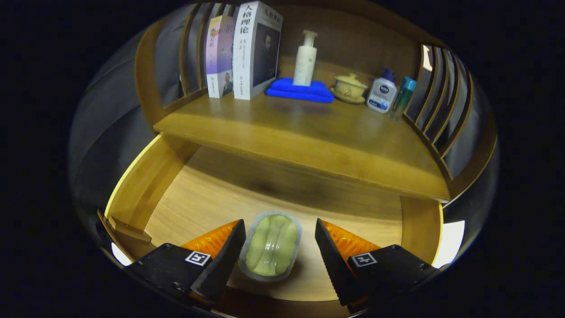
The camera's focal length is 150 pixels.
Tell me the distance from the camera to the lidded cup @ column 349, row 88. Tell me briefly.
Roughly 0.257 metres.

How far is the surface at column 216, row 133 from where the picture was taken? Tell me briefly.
About 0.169 metres.

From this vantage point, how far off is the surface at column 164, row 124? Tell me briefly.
Approximately 0.184 metres.

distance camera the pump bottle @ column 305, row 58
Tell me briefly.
Maybe 0.247 metres.

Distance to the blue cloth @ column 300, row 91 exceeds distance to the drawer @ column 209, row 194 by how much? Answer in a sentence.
It's 0.043 metres deeper.

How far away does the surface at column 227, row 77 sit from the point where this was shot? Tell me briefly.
0.245 metres from the camera.

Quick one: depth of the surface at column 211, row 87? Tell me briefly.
About 0.241 metres.

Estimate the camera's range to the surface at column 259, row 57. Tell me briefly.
0.210 metres or so.

